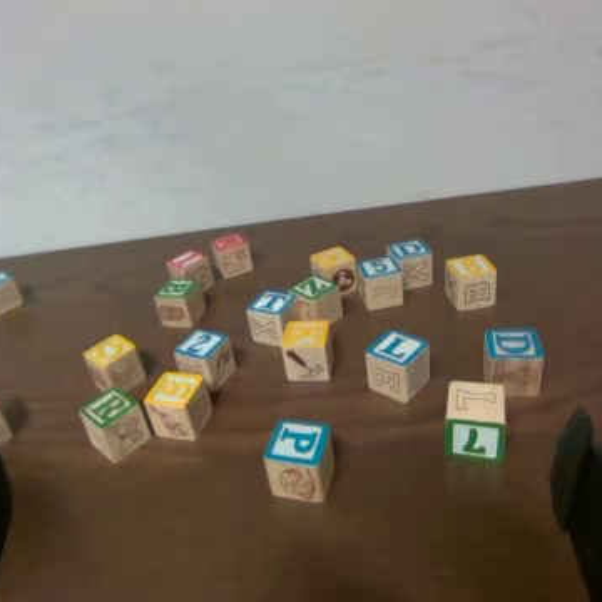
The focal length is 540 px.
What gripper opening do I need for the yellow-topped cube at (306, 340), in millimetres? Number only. 32
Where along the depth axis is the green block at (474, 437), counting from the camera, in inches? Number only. 11.4
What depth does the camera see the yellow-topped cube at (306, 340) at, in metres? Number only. 0.365
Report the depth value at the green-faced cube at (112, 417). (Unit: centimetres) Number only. 32.9
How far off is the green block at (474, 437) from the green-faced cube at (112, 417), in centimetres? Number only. 20.9
